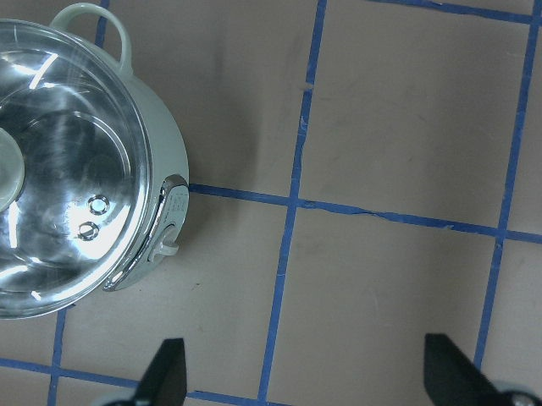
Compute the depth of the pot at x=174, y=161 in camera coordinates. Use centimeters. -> Depth: 36.7 centimeters.
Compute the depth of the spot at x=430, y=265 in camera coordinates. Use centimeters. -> Depth: 44.0 centimeters.
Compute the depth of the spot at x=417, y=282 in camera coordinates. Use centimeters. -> Depth: 44.1 centimeters.
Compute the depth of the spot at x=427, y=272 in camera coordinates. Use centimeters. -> Depth: 44.0 centimeters.
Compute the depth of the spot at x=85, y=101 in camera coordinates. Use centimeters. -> Depth: 39.2 centimeters.
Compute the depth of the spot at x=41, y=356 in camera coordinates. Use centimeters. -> Depth: 45.7 centimeters.
